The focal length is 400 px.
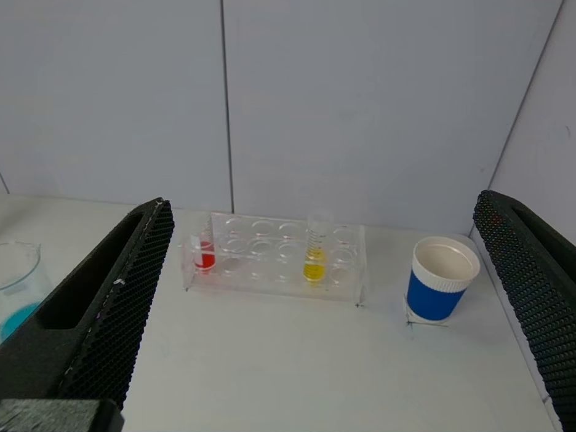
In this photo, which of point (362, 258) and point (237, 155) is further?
point (237, 155)

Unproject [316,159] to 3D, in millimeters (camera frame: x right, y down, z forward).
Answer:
(42, -84, 605)

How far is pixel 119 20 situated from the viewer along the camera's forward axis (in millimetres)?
513

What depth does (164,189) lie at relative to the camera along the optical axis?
667 millimetres

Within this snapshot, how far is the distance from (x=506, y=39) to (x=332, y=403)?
0.471 metres

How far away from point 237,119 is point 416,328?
14.76 inches

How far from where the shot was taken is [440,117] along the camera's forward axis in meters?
0.547

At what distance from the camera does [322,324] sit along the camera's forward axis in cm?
50.1

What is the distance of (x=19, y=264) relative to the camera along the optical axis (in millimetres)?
457

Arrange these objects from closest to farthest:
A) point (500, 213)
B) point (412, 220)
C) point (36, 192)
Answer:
1. point (500, 213)
2. point (412, 220)
3. point (36, 192)

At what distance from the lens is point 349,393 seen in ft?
1.407

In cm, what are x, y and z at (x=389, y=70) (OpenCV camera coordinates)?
(13.2, -18.8, 51.8)

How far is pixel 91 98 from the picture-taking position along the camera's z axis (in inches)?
22.88

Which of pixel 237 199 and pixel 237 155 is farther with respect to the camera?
pixel 237 199

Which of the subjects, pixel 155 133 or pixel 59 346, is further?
pixel 155 133

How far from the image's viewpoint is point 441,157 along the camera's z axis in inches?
22.93

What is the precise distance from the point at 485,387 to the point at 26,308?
0.513 meters

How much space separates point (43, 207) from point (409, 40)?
62.5cm

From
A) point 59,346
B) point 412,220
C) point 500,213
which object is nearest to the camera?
point 59,346

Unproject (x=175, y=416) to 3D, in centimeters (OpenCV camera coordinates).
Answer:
(-11.4, 20.4, 40.4)

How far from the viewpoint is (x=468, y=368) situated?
18.04 inches

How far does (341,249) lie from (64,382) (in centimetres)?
45.1

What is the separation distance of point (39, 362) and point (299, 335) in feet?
1.438
